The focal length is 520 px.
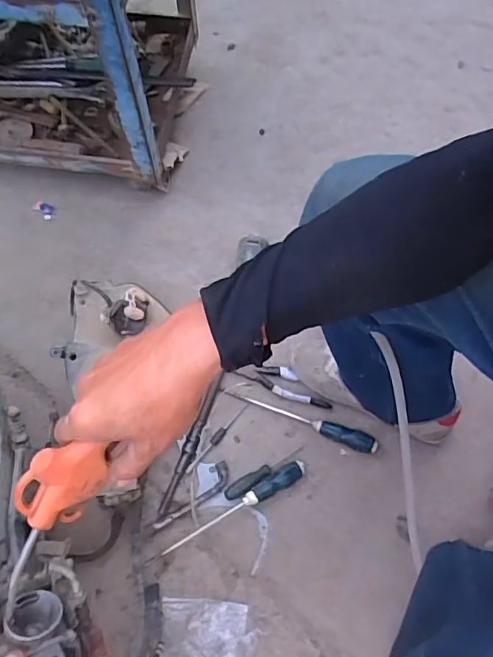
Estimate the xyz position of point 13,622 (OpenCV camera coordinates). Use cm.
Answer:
(-18.5, 23.5, 41.3)

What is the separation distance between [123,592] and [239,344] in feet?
1.853

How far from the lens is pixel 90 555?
29.40 inches

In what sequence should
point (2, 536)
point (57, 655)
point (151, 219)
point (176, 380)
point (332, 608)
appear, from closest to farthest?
point (176, 380), point (57, 655), point (2, 536), point (332, 608), point (151, 219)

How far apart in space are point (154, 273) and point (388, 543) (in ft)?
1.909

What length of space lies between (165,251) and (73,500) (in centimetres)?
62.0

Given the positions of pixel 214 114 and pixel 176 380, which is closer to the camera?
pixel 176 380

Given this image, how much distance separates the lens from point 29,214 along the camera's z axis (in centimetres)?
97.4

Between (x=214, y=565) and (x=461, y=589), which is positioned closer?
(x=461, y=589)

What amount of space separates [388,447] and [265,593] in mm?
279

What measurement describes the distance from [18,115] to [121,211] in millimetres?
246

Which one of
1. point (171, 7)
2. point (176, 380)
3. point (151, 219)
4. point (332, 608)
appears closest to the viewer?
point (176, 380)

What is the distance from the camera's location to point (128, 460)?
38.0cm

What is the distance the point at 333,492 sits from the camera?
0.781 meters

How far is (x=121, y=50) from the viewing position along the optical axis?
674mm

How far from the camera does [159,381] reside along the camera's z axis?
13.42 inches

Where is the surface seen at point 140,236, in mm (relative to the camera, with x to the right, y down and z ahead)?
(-194, -169, 951)

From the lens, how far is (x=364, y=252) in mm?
343

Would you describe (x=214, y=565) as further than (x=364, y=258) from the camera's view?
Yes

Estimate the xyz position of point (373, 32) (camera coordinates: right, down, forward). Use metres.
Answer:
(0.291, -0.680, 1.191)

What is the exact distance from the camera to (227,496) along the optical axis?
76.7 cm

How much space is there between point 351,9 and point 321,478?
1.080 meters

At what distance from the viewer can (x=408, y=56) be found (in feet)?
3.872
